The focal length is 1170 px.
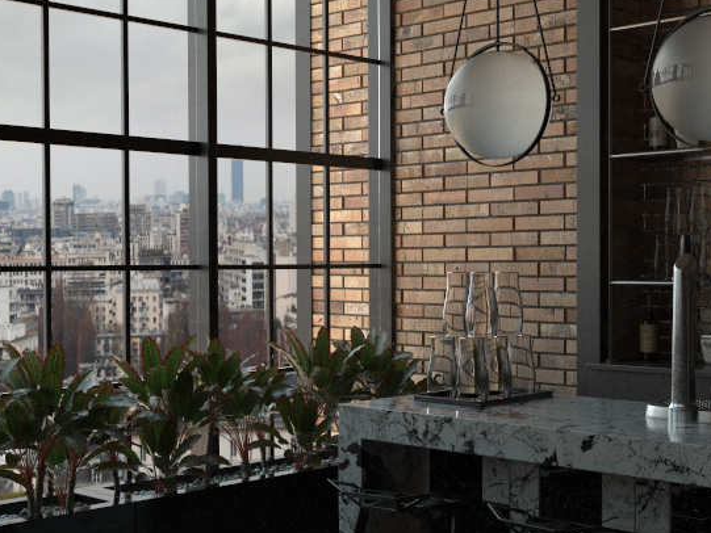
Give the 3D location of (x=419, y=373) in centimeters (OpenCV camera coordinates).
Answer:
(33, 56, 604)

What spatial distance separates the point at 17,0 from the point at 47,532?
2.09 m

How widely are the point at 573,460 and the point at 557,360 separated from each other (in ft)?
7.75

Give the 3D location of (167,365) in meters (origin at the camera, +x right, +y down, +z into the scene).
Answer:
(-0.74, 0.39, 4.58)

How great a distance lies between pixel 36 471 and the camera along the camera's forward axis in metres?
4.68

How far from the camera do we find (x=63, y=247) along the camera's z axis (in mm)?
4780

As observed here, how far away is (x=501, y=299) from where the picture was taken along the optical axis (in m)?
3.81

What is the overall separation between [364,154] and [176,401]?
2019mm

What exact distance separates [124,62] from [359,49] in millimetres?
1498

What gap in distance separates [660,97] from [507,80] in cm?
53

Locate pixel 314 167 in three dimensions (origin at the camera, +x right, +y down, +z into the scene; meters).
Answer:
(-0.20, -0.50, 5.83)

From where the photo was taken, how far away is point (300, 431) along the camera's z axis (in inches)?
202

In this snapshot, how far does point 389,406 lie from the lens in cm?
365

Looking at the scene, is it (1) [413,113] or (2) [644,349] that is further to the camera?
(1) [413,113]

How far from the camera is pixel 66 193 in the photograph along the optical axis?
4.79 metres

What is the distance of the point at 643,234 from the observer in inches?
219

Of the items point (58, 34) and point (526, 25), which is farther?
point (526, 25)

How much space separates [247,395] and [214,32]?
5.46ft

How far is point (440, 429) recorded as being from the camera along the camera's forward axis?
3420 mm

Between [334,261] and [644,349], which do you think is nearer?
[644,349]

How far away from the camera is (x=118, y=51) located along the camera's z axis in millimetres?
4984

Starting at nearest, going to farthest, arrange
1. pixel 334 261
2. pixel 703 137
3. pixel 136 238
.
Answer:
1. pixel 703 137
2. pixel 136 238
3. pixel 334 261

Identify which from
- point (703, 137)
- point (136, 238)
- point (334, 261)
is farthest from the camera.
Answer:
point (334, 261)
